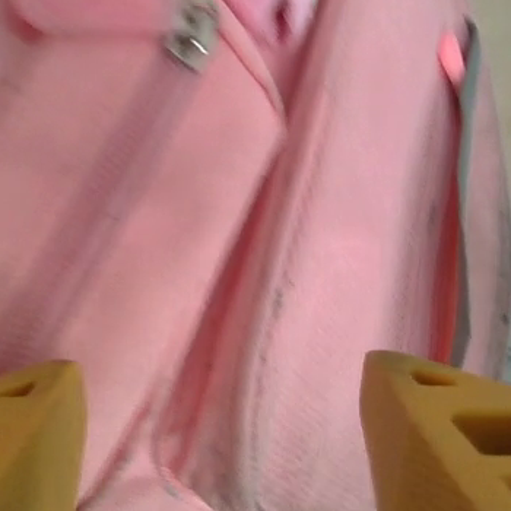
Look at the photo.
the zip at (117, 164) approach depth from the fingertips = 4.7cm.
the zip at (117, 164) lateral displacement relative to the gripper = 2.4cm to the left.
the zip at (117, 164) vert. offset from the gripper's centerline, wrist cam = 1.8cm up.
